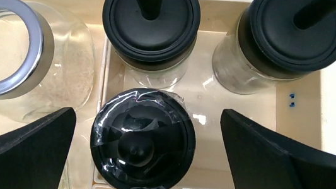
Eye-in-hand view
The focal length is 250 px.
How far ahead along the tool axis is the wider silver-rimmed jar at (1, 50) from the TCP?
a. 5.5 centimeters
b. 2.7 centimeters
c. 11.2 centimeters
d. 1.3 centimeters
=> c.
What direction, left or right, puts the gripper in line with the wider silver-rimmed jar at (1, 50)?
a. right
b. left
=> b.
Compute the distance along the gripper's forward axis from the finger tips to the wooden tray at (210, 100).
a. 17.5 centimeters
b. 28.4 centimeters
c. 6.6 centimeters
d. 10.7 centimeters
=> c.
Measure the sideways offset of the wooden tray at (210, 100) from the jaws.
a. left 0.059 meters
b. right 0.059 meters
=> b.
